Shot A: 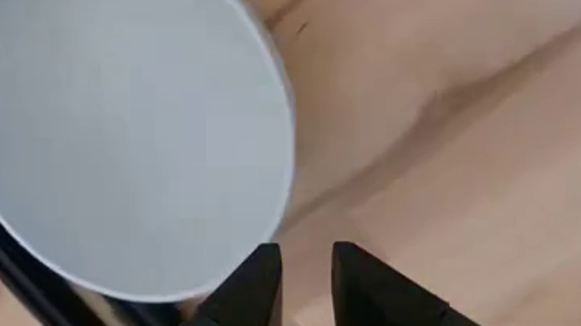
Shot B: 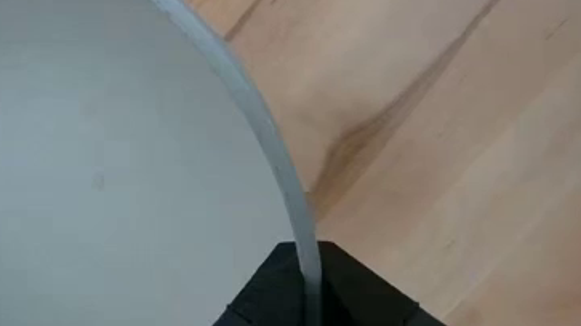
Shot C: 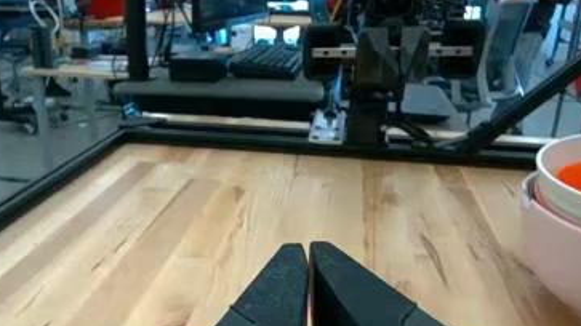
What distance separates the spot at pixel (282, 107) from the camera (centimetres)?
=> 108.0
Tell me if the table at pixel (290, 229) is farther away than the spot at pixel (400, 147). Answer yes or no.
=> No
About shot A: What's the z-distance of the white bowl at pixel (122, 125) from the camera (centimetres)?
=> 24.3
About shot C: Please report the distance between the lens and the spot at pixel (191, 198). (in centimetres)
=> 60.0
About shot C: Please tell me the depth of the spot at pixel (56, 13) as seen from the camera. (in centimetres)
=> 338.8
